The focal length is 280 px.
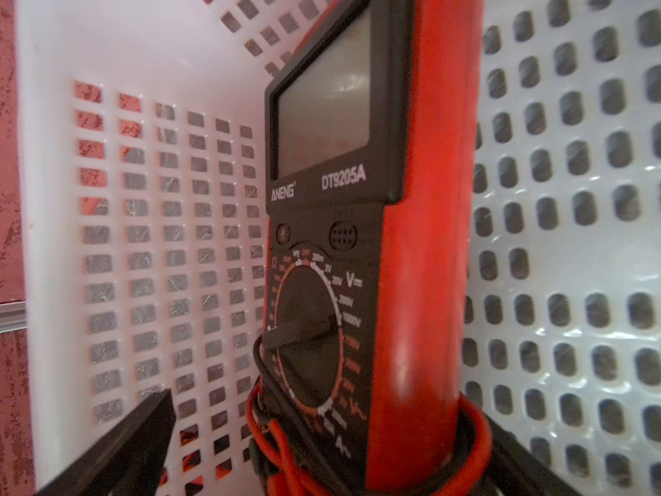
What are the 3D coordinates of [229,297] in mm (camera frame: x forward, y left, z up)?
(128, 49, -22)

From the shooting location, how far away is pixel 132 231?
101 mm

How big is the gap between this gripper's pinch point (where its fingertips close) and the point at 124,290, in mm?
76

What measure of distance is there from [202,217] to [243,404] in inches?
3.29

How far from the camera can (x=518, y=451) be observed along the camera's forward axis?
7.2 centimetres

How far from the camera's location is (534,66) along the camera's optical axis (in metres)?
0.106

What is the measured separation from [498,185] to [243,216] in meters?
0.110

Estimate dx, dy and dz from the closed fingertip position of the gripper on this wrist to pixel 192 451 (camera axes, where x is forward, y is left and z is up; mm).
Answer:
(15, 48, -29)

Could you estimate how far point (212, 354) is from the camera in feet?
0.393

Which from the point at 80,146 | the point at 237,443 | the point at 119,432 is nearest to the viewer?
the point at 119,432

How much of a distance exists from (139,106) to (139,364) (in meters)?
0.096

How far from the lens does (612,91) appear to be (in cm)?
9.8

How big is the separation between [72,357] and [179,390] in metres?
0.039

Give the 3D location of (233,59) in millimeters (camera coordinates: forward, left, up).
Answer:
(127, 46, 83)

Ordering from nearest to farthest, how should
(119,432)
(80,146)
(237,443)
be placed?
(119,432), (80,146), (237,443)

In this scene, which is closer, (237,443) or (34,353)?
(34,353)

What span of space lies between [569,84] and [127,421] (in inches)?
6.71

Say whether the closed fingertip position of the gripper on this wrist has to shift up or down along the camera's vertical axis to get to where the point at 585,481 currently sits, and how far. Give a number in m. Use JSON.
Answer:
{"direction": "down", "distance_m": 0.024}

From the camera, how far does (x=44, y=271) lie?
0.279 feet

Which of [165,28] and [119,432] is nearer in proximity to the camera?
[119,432]

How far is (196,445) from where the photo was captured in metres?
0.111

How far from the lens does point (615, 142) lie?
0.320 feet

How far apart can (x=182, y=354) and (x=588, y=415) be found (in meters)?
0.148

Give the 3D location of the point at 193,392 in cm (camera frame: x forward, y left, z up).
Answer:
(11.2, 5.8, -5.7)

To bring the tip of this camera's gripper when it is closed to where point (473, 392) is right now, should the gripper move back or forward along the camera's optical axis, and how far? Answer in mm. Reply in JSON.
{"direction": "forward", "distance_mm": 23}

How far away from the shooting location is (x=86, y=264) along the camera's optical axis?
0.296 feet
